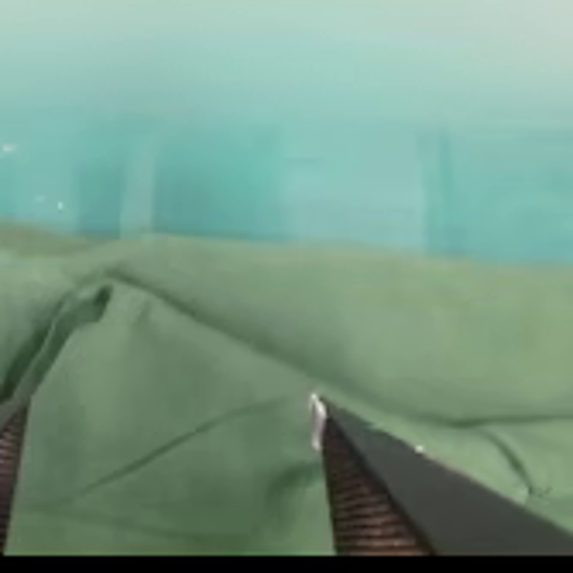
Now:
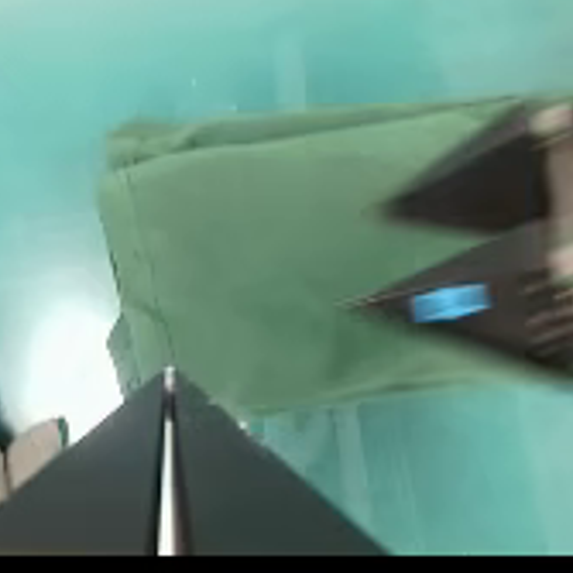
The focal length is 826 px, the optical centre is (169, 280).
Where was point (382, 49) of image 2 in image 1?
[318, 104]
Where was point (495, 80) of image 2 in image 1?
[473, 190]
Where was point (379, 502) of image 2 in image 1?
out of view
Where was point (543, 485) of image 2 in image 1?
out of view
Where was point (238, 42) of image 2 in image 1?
[101, 35]
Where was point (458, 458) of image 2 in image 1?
out of view
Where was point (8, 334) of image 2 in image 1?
out of view
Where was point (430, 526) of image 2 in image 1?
out of view
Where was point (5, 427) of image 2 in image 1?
out of view
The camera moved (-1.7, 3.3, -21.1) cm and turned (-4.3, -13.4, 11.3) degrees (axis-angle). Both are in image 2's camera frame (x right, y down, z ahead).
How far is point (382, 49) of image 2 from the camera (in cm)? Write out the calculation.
In image 1: (318, 104)
Lens distortion: small
Without the rotation = (318, 104) rotated by (4.3, 13.4, -11.3) degrees = (486, -25)
Shift in x = 486 - 382 = 104 px
Pixels from centre = 486 - 169 = 317 px
Depth = (focal length * move right - pixels from centre * move ahead) / shift = (826 * (-1.7) - 317 * (-21.1)) / 104 = (-1404.2 - (-6688.7)) / 104 = 5284.5 / 104 = 50.8 cm
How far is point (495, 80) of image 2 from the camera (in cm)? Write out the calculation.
In image 1: (473, 190)
Lens distortion: small
Without the rotation = (473, 190) rotated by (4.3, 13.4, -11.3) degrees = (688, 24)
Shift in x = 688 - 495 = 193 px
Pixels from centre = 688 - 169 = 519 px
Depth = (focal length * move right - pixels from centre * move ahead) / shift = (826 * (-1.7) - 519 * (-21.1)) / 193 = (-1404.2 - (-10950.9)) / 193 = 9546.7 / 193 = 49.5 cm
